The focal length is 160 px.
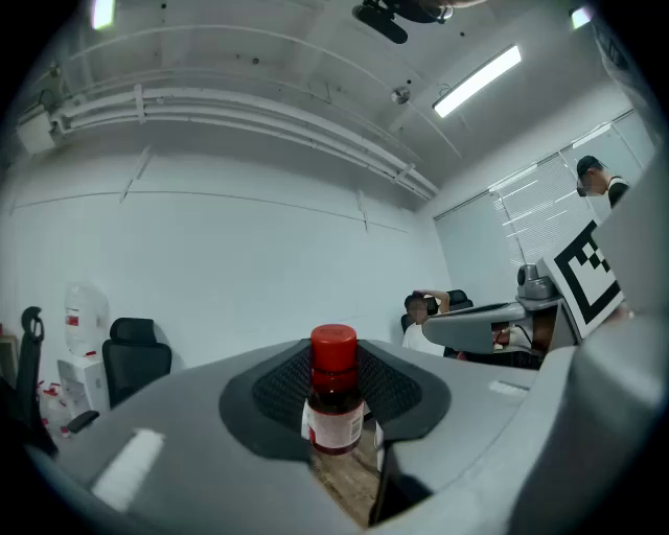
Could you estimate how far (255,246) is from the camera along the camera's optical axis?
1.15 meters

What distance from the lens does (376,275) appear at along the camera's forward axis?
1704mm

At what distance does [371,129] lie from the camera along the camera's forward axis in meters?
1.67

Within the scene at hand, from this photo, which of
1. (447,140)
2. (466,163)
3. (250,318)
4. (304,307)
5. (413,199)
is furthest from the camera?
(413,199)

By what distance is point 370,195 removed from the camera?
2108mm

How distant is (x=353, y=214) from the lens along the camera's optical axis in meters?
1.80

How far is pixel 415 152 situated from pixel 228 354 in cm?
377.5

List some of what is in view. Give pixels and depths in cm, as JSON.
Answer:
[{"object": "small bottle", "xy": [336, 393], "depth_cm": 8.8}]

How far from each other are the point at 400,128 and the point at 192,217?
304.6cm

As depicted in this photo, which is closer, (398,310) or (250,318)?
(250,318)

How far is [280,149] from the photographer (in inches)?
61.03

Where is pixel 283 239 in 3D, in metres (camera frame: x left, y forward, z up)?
(0.421, 1.280, 0.210)

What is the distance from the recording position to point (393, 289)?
5.829 ft

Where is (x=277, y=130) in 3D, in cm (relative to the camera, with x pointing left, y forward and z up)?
(51.4, 113.1, 123.0)

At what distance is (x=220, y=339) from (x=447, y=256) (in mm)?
2868

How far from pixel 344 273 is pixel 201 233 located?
1.25 metres

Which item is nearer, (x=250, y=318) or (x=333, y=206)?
(x=250, y=318)

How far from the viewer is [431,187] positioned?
2.09 metres
